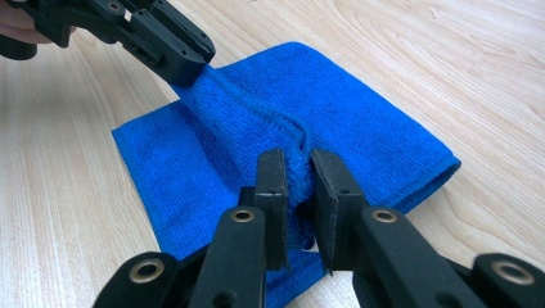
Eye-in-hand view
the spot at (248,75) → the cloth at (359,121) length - 8.7 centimetres
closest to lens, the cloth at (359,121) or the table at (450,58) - the cloth
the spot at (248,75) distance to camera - 20.1 centimetres
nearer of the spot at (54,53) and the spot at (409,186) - the spot at (409,186)
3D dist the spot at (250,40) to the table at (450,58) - 17.5 centimetres
